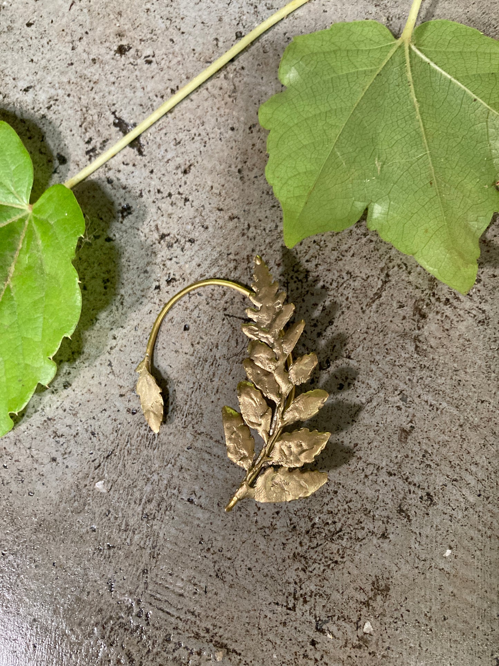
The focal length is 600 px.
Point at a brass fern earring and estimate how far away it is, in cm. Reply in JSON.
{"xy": [260, 396], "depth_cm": 14.9}
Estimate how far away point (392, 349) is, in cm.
15.4
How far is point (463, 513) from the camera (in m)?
0.151
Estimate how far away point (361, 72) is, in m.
0.137
